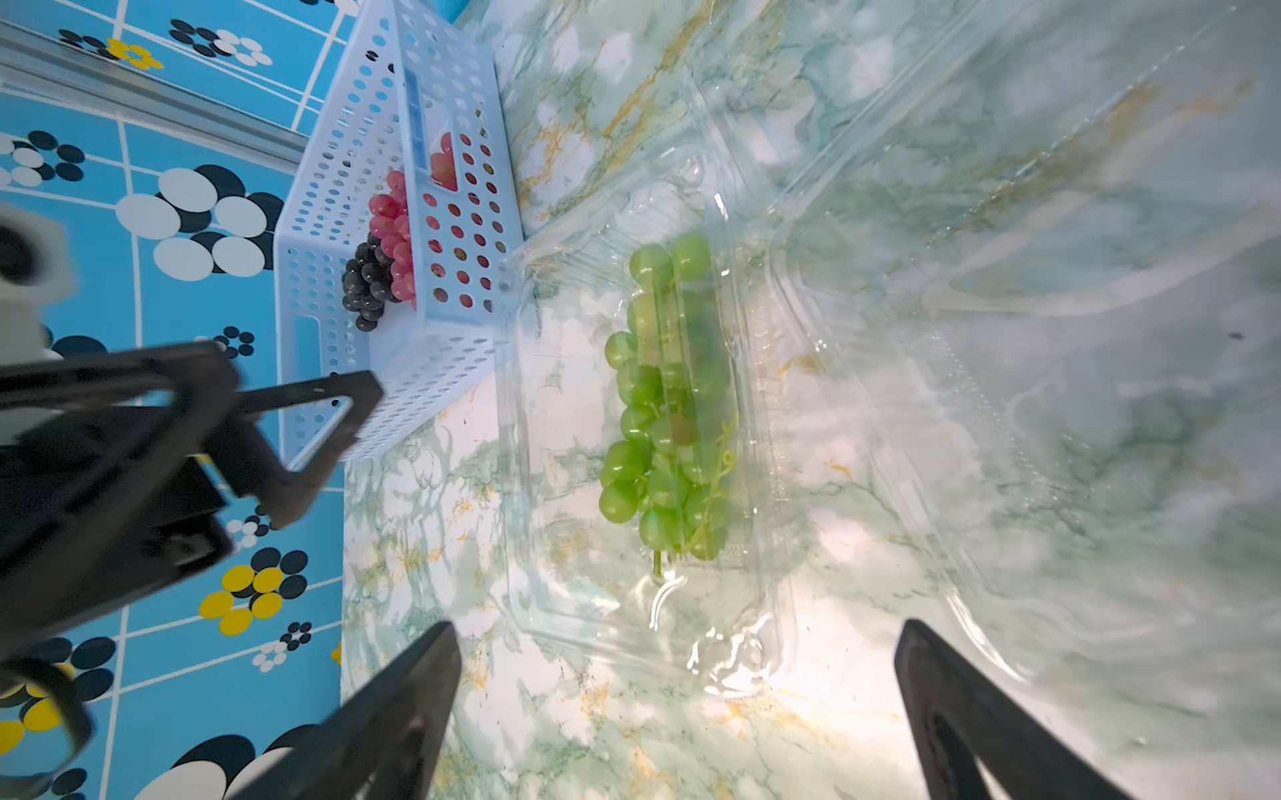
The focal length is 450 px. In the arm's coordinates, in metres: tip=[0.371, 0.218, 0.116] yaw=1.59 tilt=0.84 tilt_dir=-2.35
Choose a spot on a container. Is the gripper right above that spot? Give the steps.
Container: at (656, 587)
Where the gripper would land: (830, 552)
Gap right in the picture ≈ -0.090 m
Gap up in the picture ≈ -0.029 m
Picture right, in the arm's axes = (cos(yaw), sin(yaw)) = (cos(1.59), sin(1.59)) = (-0.019, 1.000)
Picture up, in the arm's axes = (-sin(yaw), cos(yaw)) = (-1.000, -0.019)
Move = gap right × picture right + gap up × picture up = -0.090 × (-0.019, 1.000) + (-0.029) × (-1.000, -0.019) = (0.031, -0.089) m
Goal = tip + move = (0.371, 0.218) + (0.031, -0.089) = (0.402, 0.129) m
Length of the move = √(0.031² + (-0.089)²) = 0.094 m
Lined up (within 0.02 m)? 0.094 ≥ 0.02, so no
